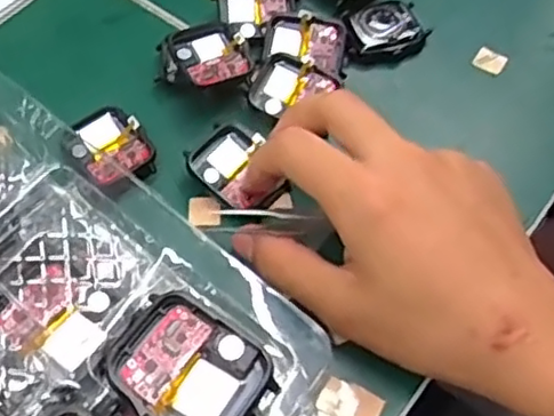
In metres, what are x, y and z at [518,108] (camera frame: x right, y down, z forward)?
(0.125, -0.053, 0.386)

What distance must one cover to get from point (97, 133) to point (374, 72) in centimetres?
15.3

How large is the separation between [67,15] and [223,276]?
7.56 inches

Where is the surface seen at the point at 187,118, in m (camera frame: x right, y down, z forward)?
(-0.046, -0.046, 0.360)

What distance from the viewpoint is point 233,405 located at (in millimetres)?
213

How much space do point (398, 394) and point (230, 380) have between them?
0.369 ft

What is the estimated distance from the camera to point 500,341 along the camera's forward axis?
27.2cm

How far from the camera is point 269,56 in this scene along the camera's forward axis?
1.240ft

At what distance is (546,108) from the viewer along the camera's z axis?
381mm

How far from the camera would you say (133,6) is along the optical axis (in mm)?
409

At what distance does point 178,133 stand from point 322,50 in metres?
0.093

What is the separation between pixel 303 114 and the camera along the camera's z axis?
0.327m

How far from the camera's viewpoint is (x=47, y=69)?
1.276 feet

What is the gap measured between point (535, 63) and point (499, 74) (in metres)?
0.022

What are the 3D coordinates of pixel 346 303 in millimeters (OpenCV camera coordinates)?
(27, 38, 292)

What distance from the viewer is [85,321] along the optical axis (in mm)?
234

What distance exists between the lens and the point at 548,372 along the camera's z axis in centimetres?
27.6
